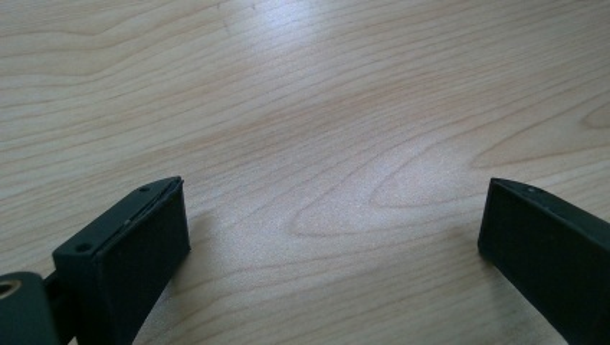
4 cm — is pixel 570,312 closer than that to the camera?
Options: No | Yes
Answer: No
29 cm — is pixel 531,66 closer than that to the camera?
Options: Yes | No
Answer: Yes
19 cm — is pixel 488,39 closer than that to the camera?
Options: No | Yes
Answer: Yes
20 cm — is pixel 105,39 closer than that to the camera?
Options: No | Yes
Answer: Yes
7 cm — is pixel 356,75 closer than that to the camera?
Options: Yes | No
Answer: No
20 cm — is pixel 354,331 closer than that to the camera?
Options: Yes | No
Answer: Yes
